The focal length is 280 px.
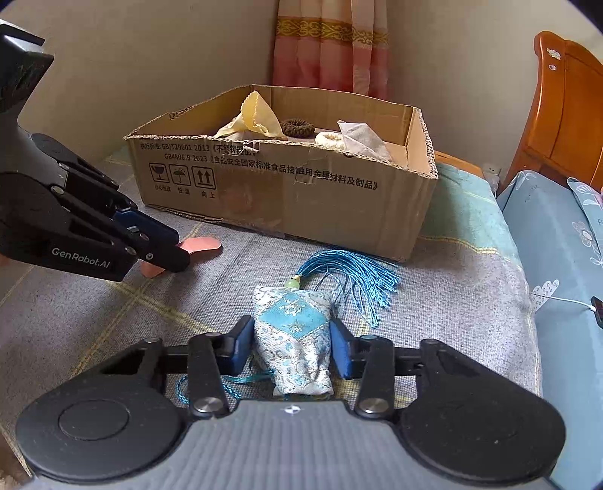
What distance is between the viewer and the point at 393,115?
1.107ft

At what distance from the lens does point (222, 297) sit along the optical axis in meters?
0.185

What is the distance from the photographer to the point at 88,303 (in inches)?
6.76

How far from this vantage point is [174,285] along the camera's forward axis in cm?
19.0

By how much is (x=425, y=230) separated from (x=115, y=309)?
26.8 cm

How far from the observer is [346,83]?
70.1cm

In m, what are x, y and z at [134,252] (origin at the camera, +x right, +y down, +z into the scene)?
(-0.084, -0.004, 0.133)

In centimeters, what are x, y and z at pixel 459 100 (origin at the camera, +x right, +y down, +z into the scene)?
(68.1, -65.0, 86.1)

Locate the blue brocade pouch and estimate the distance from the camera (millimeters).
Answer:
[291,339], 122 millimeters

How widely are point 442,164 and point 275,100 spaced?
0.265 metres

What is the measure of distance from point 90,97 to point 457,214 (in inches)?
20.42

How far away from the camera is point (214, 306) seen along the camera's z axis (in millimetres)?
180

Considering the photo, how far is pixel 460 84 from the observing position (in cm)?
81.8

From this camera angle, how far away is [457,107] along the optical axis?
88.4cm

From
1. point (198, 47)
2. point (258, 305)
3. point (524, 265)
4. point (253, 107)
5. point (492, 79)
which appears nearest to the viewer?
point (258, 305)

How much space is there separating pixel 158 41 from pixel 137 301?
469mm

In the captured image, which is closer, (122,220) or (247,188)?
(122,220)

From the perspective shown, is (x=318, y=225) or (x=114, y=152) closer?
(x=318, y=225)

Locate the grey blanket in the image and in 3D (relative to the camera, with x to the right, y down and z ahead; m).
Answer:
(94, 320), at (-0.144, 0.045, 0.163)
